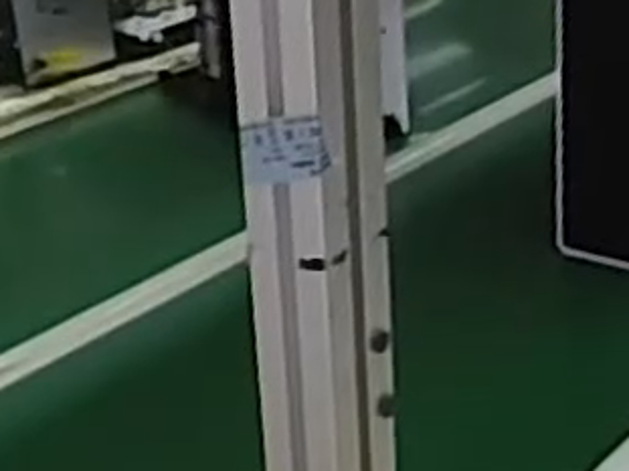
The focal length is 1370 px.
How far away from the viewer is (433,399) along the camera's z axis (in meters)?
1.485

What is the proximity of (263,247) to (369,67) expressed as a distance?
0.082 m

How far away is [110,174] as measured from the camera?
4.887 feet

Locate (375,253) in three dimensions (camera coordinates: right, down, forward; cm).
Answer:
(2.4, 0.7, 53.9)

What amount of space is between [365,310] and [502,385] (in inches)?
34.87

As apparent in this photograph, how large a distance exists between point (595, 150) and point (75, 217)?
22.85 inches

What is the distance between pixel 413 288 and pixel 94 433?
23.77 inches

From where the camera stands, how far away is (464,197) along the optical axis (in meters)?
1.421

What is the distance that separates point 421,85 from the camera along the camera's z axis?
6.929 feet

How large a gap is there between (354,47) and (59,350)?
1.752 ft

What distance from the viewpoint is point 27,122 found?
1.533 m

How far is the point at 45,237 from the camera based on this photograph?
138.8 centimetres

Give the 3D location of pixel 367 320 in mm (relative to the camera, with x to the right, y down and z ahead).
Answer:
(21, 34, 553)

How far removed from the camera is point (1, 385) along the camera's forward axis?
95.9cm

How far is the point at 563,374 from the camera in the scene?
4.392ft

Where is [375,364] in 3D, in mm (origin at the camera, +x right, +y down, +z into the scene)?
(25, 53, 562)

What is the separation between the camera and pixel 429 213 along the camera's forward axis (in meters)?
1.456
